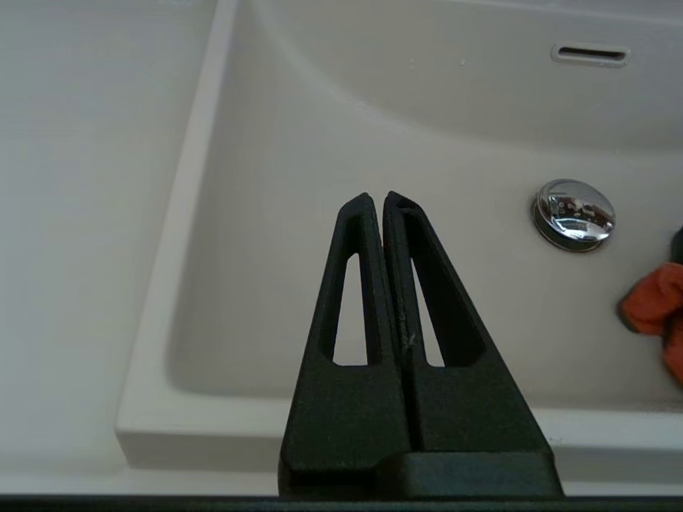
[request] Quick check: the chrome drain plug wider than 1.3 in?
[reply] yep
[request] Compute the depth of the towel in camera coordinates. Give it in inches. Tell me briefly.
[reply] I'd say 14.7 in.
[request] Guess how far the chrome drain plug is from the lens. Give it in inches. Tell me briefly.
[reply] 17.0 in or so.
